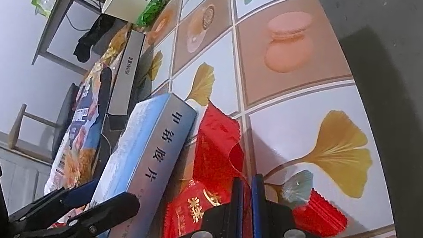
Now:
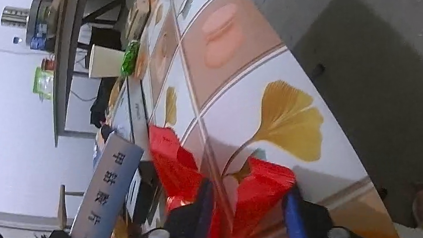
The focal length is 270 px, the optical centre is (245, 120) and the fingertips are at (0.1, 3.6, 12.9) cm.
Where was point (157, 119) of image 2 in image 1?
[174, 89]
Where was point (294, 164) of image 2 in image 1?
[337, 196]
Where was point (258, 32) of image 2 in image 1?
[330, 56]
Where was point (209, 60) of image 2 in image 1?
[270, 59]
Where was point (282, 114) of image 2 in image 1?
[337, 145]
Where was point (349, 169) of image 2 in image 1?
[377, 214]
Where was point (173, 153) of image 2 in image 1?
[228, 147]
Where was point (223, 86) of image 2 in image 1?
[282, 94]
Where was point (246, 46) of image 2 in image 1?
[315, 64]
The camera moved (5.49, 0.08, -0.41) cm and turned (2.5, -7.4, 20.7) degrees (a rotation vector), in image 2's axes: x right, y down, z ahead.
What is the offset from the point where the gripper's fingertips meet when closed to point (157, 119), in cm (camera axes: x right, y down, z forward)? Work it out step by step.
Match in image 1: (174, 89)
Lens distortion: small
Without the rotation = (174, 89) rotated by (-2.5, 7.4, -20.7) degrees = (206, 121)
Shift in x = 206 - 157 = 49 px
Pixels from centre = 206 - 245 = -39 px
Depth = (focal length · move right - pixels from centre · move ahead) / shift = (270 · 5.49 - (-39) · (-0.41)) / 49 = (1482.3 - 15.99) / 49 = 1466.31 / 49 = 29.9 cm
Right of the camera ≈ -10.1 cm
Down from the camera ≈ -0.1 cm
From the fingertips = (right, down, depth) - fingertips = (-10.1, -0.1, 29.9) - (0.1, 3.6, 12.9) = (-10.2, -3.7, 17.0) cm
Between the fingers? no
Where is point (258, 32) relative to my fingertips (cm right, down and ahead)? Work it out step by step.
Match in image 1: (330, 56)
Lens distortion: small
Without the rotation = (330, 56) rotated by (-2.5, 7.4, -20.7) degrees = (341, 33)
Shift in x = 341 - 258 = 83 px
Pixels from centre = 341 - 245 = 96 px
Depth = (focal length · move right - pixels from centre · move ahead) / shift = (270 · 5.49 - 96 · (-0.41)) / 83 = (1482.3 - (-39.36)) / 83 = 1521.66 / 83 = 18.3 cm
Right of the camera = (x - centre x) · depth / focal length = (258 - 245) · 18.3 / 270 = 0.9 cm
Down from the camera = (y - centre y) · depth / focal length = (32 - 120) · 18.3 / 270 = -6.0 cm
From the fingertips = (right, down, depth) - fingertips = (0.9, -6.0, 18.3) - (0.1, 3.6, 12.9) = (0.8, -9.6, 5.4) cm
Between the fingers? no
